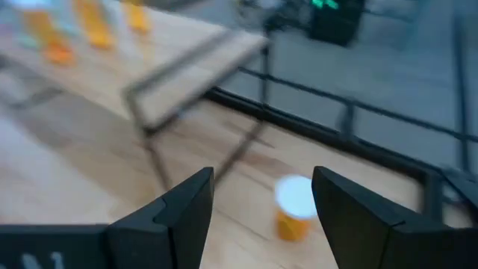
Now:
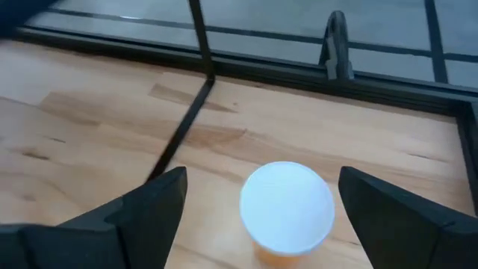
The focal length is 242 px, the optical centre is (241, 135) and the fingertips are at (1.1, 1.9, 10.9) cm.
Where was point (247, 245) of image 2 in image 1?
[270, 221]
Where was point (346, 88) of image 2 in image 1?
[352, 148]
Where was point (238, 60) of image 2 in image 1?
[282, 115]
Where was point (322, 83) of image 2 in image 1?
[336, 141]
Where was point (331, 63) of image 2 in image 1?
[344, 131]
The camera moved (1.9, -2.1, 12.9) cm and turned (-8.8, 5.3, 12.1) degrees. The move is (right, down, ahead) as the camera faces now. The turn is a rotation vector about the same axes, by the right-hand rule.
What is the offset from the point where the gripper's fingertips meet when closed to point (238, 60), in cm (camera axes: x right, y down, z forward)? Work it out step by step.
Same point in image 1: (282, 115)
Lens distortion: small
With the camera's turn undone = (282, 115) rotated by (8.8, -5.3, -12.1) degrees = (251, 71)
Parallax in x = 251 - 238 = 13 px
Pixels from centre = 251 - 241 = 10 px
Depth = (focal length · move right - pixels from centre · move ahead) / parallax = (242 · 1.9 - 10 · 12.9) / 13 = (459.8 - 129) / 13 = 330.8 / 13 = 25.4 cm
Right of the camera = (x - centre x) · depth / focal length = (238 - 241) · 25.4 / 242 = -0.3 cm
Down from the camera = (y - centre y) · depth / focal length = (60 - 135) · 25.4 / 242 = -7.9 cm
Offset = (right, down, depth) - fingertips = (-0.3, -7.9, 25.4) - (1.1, 1.9, 10.9) = (-1.4, -9.8, 14.5) cm
Is that point where the fingertips would close? no
